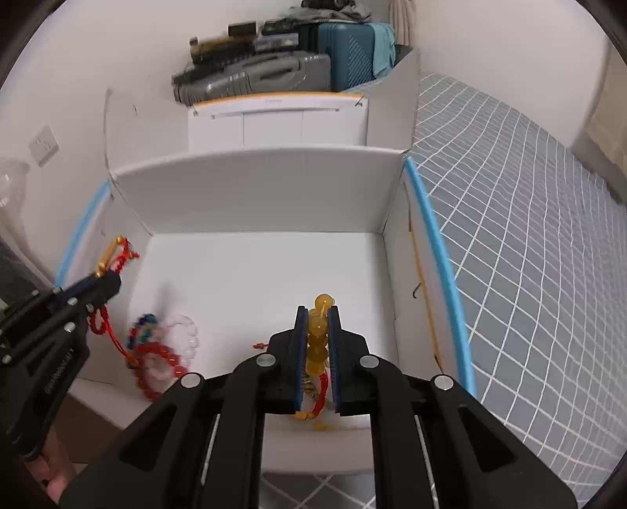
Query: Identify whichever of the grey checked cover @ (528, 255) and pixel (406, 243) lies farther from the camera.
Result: The grey checked cover @ (528, 255).
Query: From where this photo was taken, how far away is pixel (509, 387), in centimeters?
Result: 18.6 centimeters.
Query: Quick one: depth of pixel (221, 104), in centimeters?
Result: 36.6 centimeters.
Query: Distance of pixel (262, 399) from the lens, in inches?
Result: 2.4 inches.
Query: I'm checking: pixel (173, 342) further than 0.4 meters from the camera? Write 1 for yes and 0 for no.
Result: 0
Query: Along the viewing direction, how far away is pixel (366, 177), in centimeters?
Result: 22.7 centimeters.
